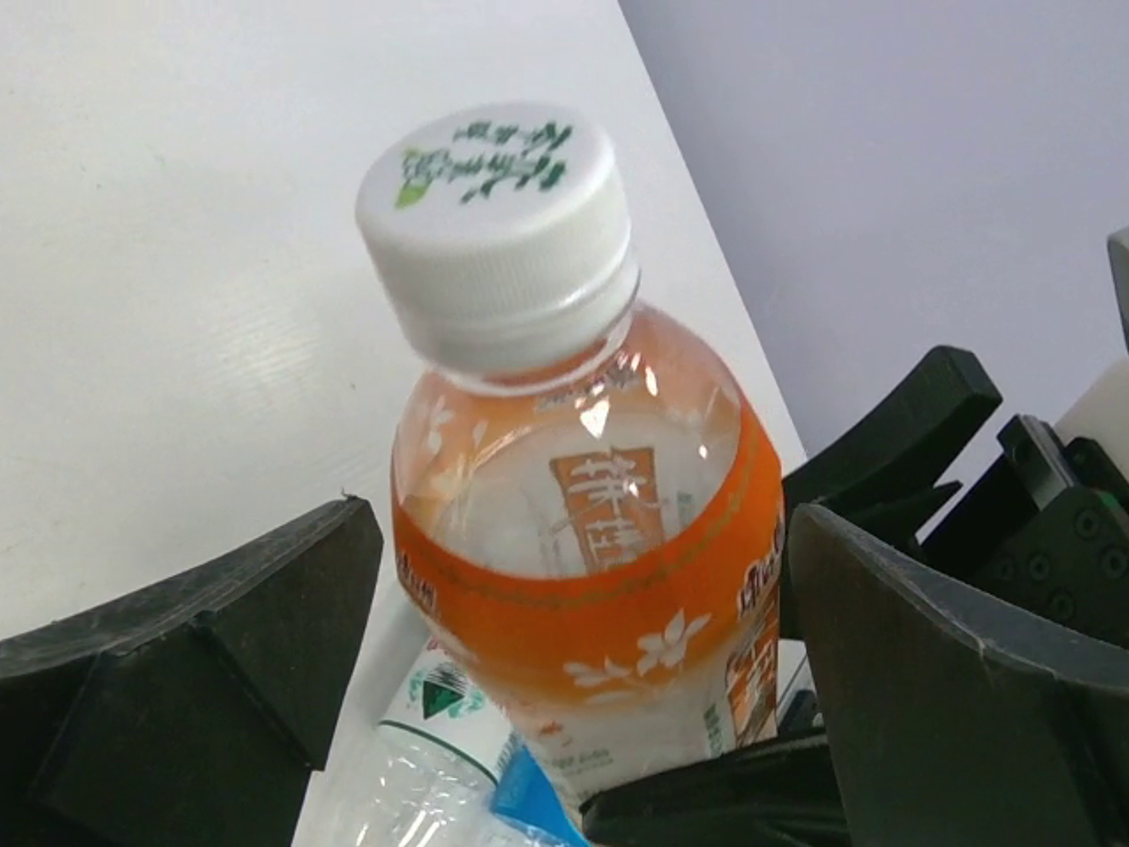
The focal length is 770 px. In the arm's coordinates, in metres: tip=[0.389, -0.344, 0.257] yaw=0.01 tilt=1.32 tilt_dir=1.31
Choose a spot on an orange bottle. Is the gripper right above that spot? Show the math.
Orange bottle: pixel (586, 468)
Spot straight below the gripper: (580, 516)
Error right in the picture ~ -0.032 m
Error up in the picture ~ -0.003 m
Picture right, in the arm's axes = (cos(yaw), sin(yaw)) = (cos(0.01), sin(0.01)) = (1.000, 0.010)
Picture up, in the arm's axes = (-sin(yaw), cos(yaw)) = (-0.010, 1.000)
Move = error right * picture right + error up * picture up = -0.032 * (1.000, 0.010) + (-0.003) * (-0.010, 1.000) = (-0.032, -0.003) m
New position = tip + move = (0.389, -0.344) + (-0.032, -0.003) = (0.357, -0.347) m
Distance to move = sqrt((-0.032)**2 + (-0.003)**2) = 0.032 m
Lined up (within 0.02 m)? 0.032 >= 0.02, so no
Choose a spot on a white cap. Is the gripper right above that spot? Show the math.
White cap: pixel (493, 219)
Spot straight below the gripper: (580, 516)
Error right in the picture ~ -0.060 m
Error up in the picture ~ 0.017 m
Picture right, in the arm's axes = (cos(yaw), sin(yaw)) = (cos(0.01), sin(0.01)) = (1.000, 0.010)
Picture up, in the arm's axes = (-sin(yaw), cos(yaw)) = (-0.010, 1.000)
Move = error right * picture right + error up * picture up = -0.060 * (1.000, 0.010) + 0.017 * (-0.010, 1.000) = (-0.060, 0.016) m
New position = tip + move = (0.389, -0.344) + (-0.060, 0.016) = (0.329, -0.328) m
Distance to move = sqrt((-0.060)**2 + 0.016**2) = 0.062 m
Lined up (within 0.02 m)? 0.062 >= 0.02, so no
